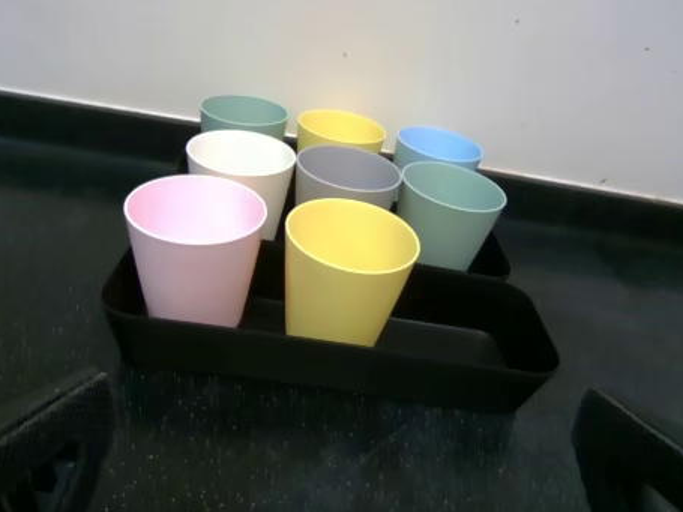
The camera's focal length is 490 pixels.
Q1. I want to know how far pixel (249, 96) is from the camera. (in millimeters)
A1. 458

Q2. Any idea how far pixel (467, 177) is from pixel (512, 308)? (in millimeters)
A2. 116

Q3. please estimate depth for pixel (512, 308)
(in millimeters)
A3. 347

Q4. Check whether the distance from the camera to pixel (23, 86) is below 200 millimetres.
A4. no

Q5. How far is pixel (421, 9) from me, looking through this camera? (in millimeters)
A5. 462

Q6. Estimate the distance between the camera and pixel (326, 254). (in millimeters)
A6. 321

Q7. closer one? pixel (467, 177) / pixel (276, 445)
A7. pixel (276, 445)

